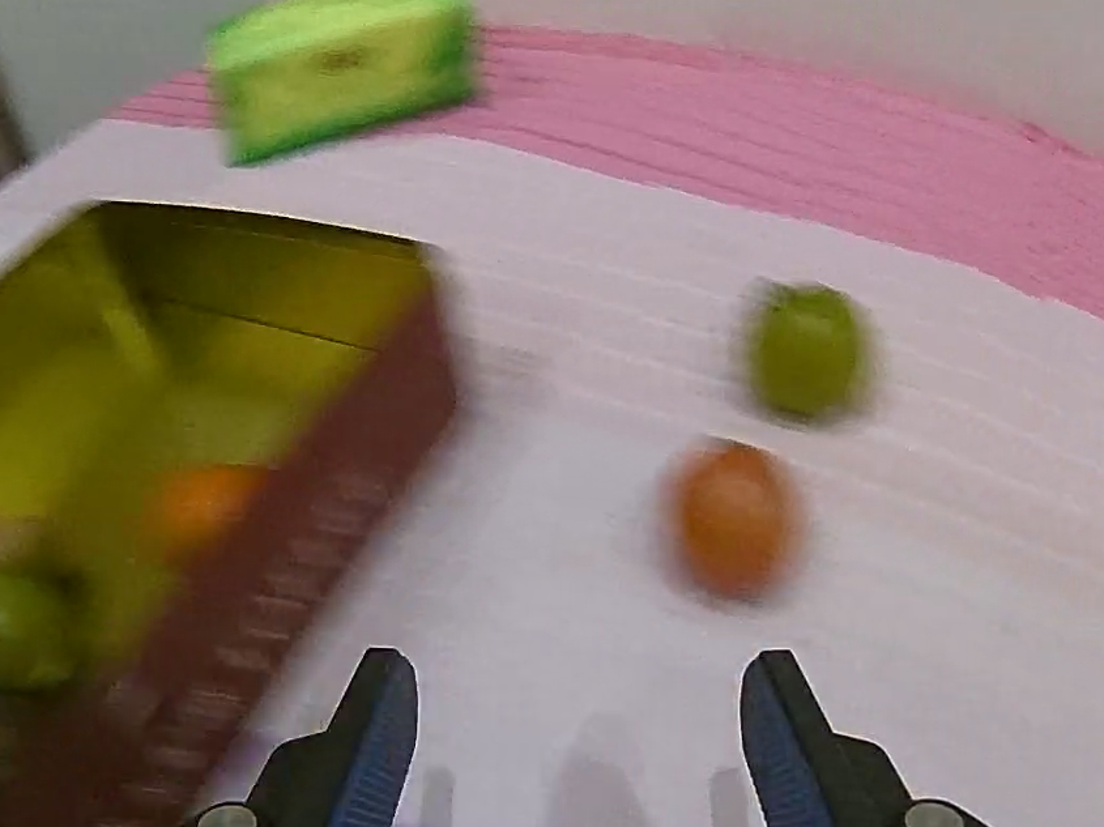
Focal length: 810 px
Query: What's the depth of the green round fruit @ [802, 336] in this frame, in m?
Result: 0.201 meters
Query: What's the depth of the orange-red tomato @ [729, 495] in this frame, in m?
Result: 0.169 meters
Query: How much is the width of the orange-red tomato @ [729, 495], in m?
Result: 0.028 meters
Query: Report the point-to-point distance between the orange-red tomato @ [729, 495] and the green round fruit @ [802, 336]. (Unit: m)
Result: 0.057 meters
